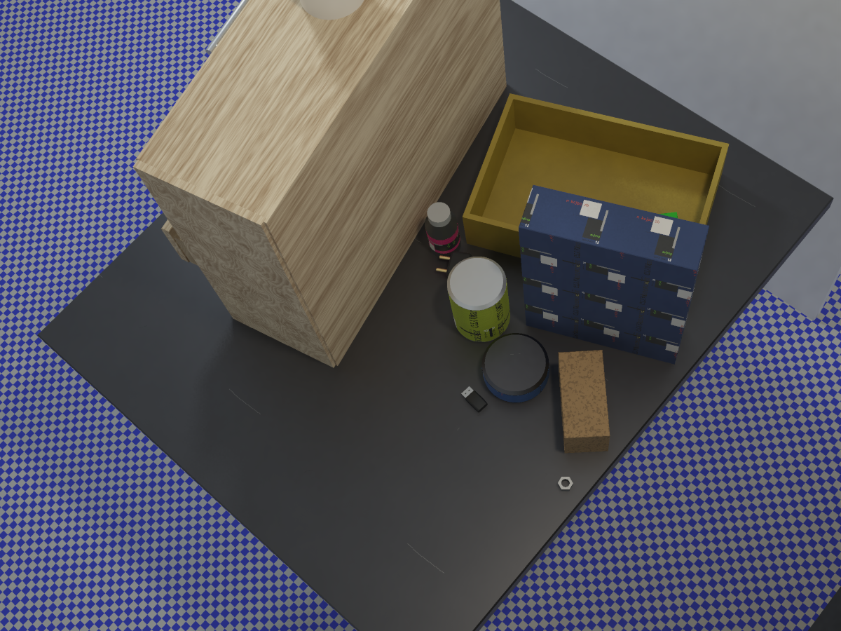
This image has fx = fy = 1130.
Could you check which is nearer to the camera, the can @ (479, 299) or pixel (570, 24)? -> can @ (479, 299)
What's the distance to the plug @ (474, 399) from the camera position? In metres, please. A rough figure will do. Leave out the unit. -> 1.4
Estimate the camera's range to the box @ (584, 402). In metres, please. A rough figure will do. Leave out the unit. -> 1.4
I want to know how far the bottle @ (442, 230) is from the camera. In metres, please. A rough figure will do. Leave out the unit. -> 1.5
